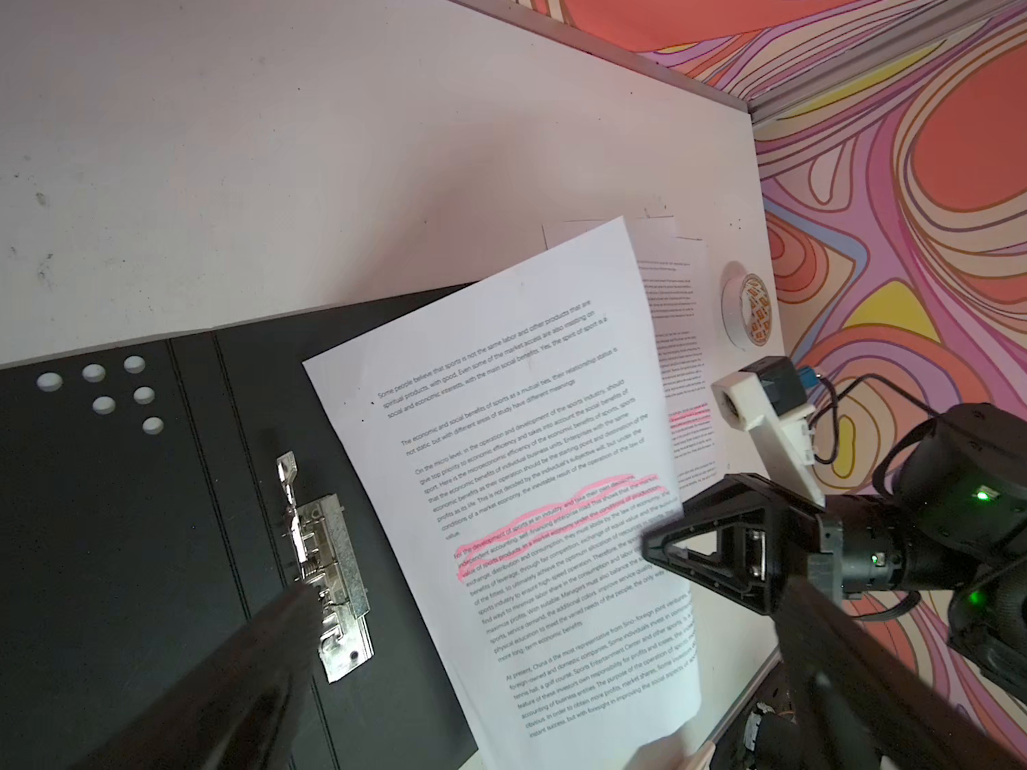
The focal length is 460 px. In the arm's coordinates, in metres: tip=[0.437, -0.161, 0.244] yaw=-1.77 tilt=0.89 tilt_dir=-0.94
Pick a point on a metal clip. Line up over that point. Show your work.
Metal clip: at (320, 539)
Going straight down, the gripper lands at: (286, 495)
Gap right in the image ≈ 0.020 m
Gap up in the image ≈ -0.025 m
Image right, in the arm's axes = (cos(yaw), sin(yaw)) = (cos(-1.77), sin(-1.77)) = (-0.198, -0.980)
Image up, in the arm's axes = (-sin(yaw), cos(yaw)) = (0.980, -0.198)
Move = gap right · image right + gap up · image up = 0.020 · (-0.198, -0.980) + (-0.025) · (0.980, -0.198) = (-0.028, -0.015) m
Target = tip + move = (0.437, -0.161) + (-0.028, -0.015) = (0.409, -0.176) m
Length of the move = √((-0.028)² + (-0.015)²) = 0.032 m
Lined up already (within 0.02 m)? 0.032 ≥ 0.02, so no
